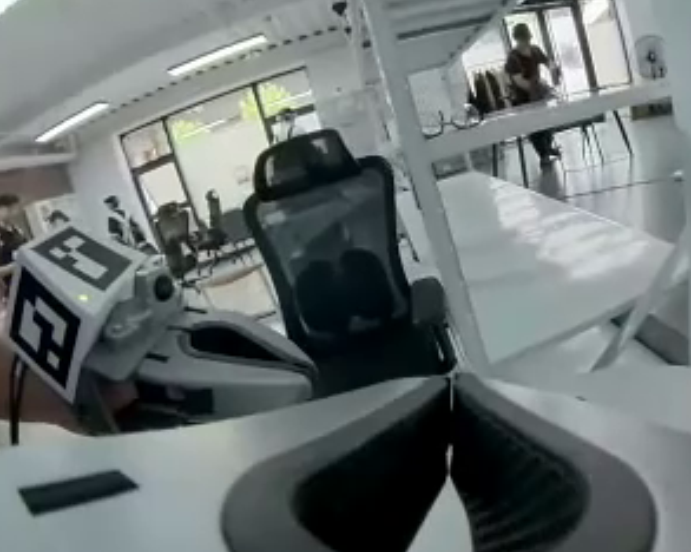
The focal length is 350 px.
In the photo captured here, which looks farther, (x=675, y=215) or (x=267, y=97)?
(x=267, y=97)

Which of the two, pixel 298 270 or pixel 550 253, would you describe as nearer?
pixel 550 253

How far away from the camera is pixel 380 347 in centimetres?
119.0

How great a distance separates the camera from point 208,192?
424.1 centimetres

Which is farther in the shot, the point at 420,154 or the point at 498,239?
the point at 498,239

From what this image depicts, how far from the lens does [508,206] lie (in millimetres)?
1316

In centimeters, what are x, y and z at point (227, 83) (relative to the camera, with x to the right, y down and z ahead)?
(-151.7, -218.8, 395.6)

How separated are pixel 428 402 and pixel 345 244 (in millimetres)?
1065

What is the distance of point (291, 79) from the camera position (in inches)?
150.42

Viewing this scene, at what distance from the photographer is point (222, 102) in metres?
3.967

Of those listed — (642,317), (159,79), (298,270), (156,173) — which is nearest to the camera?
(642,317)

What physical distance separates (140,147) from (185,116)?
836mm

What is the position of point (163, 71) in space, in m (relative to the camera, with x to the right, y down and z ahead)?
(-2.321, -2.279, 3.860)

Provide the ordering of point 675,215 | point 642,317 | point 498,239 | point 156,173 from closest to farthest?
point 642,317 → point 498,239 → point 675,215 → point 156,173

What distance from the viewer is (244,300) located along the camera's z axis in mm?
2007

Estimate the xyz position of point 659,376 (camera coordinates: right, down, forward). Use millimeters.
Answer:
(392, 156, 349)

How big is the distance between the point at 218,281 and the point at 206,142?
2.837 metres

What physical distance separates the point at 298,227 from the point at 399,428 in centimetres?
111.7

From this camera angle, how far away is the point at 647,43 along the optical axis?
284.0cm

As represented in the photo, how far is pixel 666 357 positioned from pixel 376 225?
1.038 m

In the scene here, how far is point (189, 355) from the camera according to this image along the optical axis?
23.1 cm

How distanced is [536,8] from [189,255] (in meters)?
5.346

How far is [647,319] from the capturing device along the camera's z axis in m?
0.883
